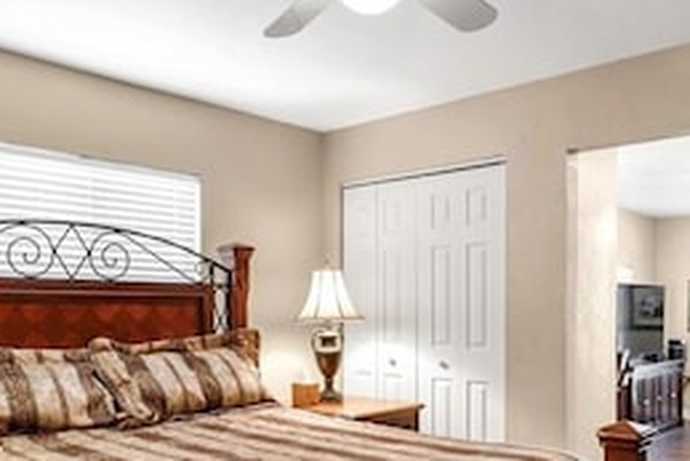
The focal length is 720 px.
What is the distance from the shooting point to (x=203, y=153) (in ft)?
14.5

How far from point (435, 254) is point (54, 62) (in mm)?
2387

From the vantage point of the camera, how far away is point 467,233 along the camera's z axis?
439 centimetres

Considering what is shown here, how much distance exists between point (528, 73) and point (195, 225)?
2064 mm

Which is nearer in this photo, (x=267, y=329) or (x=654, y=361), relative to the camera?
(x=267, y=329)

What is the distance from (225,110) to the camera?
4.58 metres

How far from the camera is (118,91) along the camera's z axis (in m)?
4.03

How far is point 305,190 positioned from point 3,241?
6.83 ft

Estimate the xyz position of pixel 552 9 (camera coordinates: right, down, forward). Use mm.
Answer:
(865, -900, 3227)

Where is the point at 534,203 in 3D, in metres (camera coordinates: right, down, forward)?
(1.04, -0.12, 4.08)

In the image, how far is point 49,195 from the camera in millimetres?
3730

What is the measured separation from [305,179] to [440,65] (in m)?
1.49

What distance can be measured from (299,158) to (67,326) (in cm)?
209

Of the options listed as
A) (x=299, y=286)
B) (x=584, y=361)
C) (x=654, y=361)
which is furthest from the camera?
(x=654, y=361)

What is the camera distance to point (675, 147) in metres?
5.36

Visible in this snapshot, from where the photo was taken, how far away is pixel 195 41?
349 centimetres

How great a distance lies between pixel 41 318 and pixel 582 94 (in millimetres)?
2971

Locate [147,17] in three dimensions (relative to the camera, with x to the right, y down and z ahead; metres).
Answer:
(-0.85, -0.89, 3.22)

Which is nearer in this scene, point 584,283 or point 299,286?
point 584,283

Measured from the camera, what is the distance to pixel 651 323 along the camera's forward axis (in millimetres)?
8163

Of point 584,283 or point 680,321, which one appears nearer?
point 584,283

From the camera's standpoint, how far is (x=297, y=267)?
492cm

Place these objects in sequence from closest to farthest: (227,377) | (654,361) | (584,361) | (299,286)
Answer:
(227,377) → (584,361) → (299,286) → (654,361)
